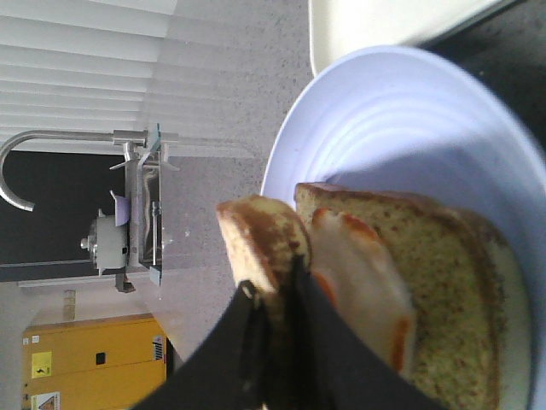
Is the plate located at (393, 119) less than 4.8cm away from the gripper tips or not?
No.

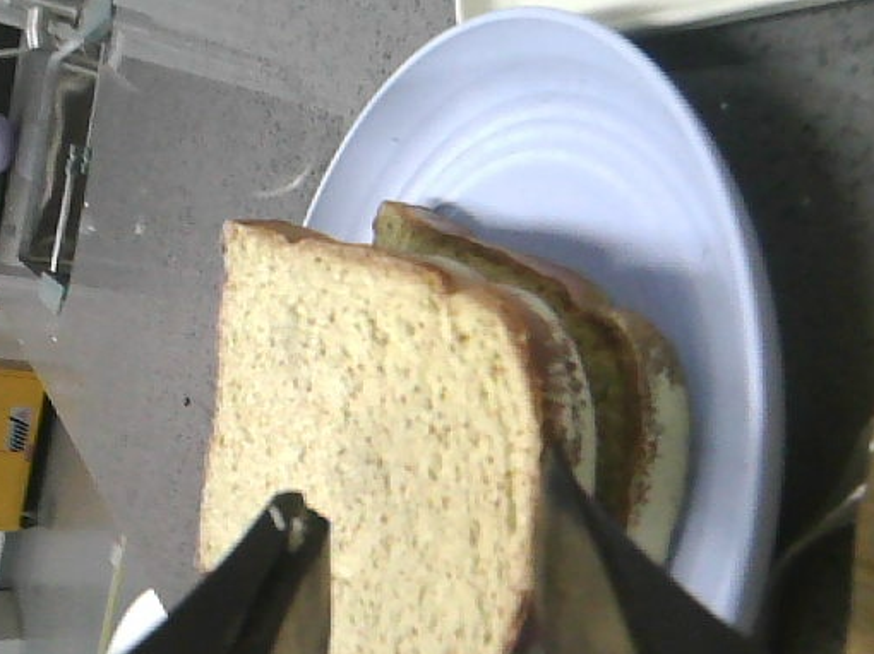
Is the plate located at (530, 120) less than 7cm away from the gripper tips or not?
No.

